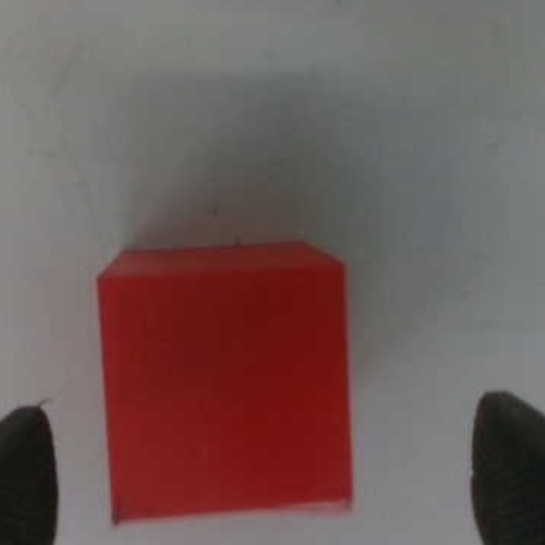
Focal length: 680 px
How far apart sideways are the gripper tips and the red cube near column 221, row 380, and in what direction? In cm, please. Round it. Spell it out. Left by one centimetre
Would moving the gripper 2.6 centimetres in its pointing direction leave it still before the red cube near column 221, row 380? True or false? False
